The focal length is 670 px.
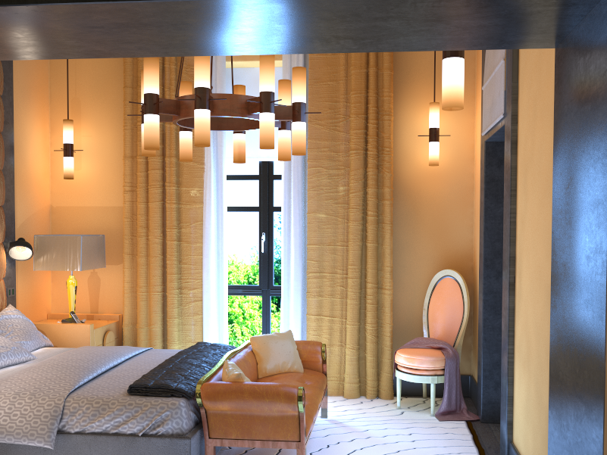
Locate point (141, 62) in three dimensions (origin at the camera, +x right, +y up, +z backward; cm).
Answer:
(-144, 146, -604)

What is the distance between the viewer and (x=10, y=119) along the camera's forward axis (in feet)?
18.4

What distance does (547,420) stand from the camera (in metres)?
3.19

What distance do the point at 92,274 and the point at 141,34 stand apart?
453 cm

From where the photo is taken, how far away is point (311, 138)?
233 inches

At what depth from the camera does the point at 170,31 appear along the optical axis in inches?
83.6

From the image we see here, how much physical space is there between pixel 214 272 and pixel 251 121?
1999mm

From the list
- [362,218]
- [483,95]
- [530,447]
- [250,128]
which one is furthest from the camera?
[362,218]

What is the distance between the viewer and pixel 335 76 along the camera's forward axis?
232 inches

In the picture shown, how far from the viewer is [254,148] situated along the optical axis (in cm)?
636

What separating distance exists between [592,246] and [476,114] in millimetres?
4236

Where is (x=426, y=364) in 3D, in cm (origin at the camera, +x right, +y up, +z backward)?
(97, -108, -524)

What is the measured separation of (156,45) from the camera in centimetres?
229

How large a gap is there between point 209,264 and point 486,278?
2.41 metres

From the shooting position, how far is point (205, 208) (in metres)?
6.02

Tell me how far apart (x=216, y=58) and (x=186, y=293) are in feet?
6.95

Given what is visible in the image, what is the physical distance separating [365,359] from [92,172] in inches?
120

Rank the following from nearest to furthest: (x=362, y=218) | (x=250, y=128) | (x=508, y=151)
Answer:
(x=508, y=151), (x=250, y=128), (x=362, y=218)

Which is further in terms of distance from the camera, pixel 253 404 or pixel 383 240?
pixel 383 240

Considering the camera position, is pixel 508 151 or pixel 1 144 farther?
pixel 1 144

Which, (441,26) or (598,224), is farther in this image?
(441,26)

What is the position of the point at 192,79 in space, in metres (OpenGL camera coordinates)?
(-0.99, 1.31, -6.03)

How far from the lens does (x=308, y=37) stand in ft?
7.14
